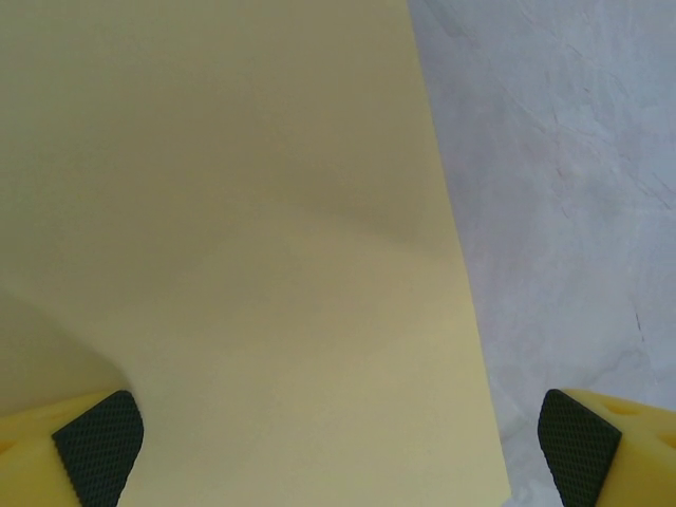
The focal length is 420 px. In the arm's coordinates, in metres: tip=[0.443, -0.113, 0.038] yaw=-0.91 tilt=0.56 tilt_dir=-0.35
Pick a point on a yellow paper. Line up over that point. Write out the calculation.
Yellow paper: at (226, 210)
Where the gripper would land: (297, 374)
Gap right in the image ≈ -0.017 m
Gap up in the image ≈ 0.045 m
Image right, in the arm's axes = (cos(yaw), sin(yaw)) = (cos(-0.91), sin(-0.91)) = (0.614, -0.790)
Image up, in the arm's axes = (-sin(yaw), cos(yaw)) = (0.790, 0.614)
Move = gap right × image right + gap up × image up = -0.017 × (0.614, -0.790) + 0.045 × (0.790, 0.614) = (0.025, 0.041) m
New position = tip + move = (0.443, -0.113) + (0.025, 0.041) = (0.468, -0.072) m
Length of the move = √(0.025² + 0.041²) = 0.048 m
Lined up before moving (within 0.02 m)? 0.048 ≥ 0.02, so no
